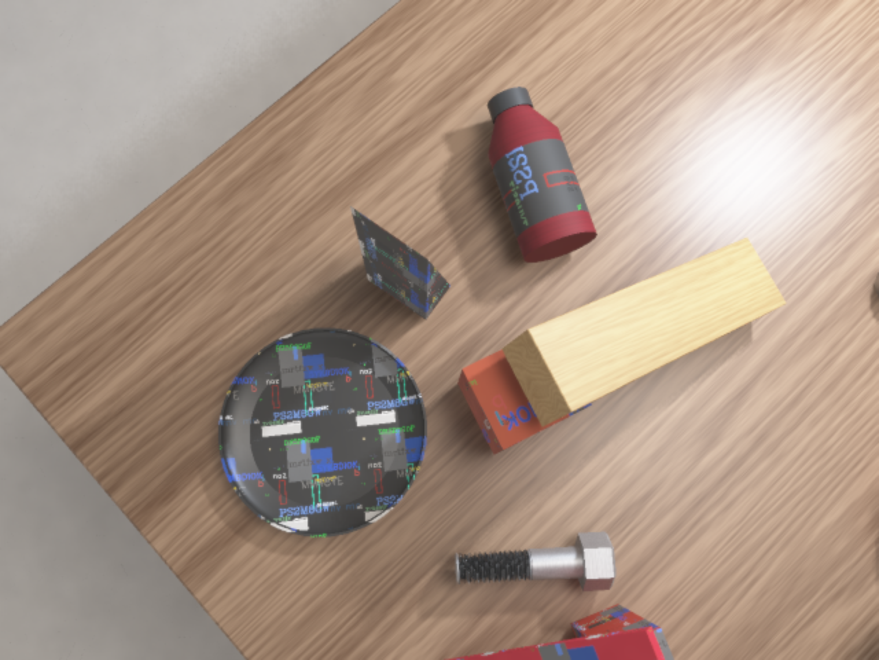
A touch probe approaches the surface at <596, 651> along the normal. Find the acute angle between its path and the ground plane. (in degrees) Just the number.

41

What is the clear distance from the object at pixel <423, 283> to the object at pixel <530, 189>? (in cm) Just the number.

5.3

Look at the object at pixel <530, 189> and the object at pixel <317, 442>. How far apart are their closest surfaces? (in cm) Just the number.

10.7

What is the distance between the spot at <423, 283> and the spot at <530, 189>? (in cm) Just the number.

11.3

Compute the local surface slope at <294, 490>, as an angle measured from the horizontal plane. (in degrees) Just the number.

0

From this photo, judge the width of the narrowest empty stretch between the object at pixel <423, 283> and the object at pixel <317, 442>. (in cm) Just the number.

3.3

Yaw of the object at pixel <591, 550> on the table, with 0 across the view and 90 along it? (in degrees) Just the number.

3

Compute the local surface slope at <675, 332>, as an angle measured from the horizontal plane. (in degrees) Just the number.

24

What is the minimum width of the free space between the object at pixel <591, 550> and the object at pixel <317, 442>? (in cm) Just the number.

4.9

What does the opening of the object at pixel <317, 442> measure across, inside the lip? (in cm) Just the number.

13.3

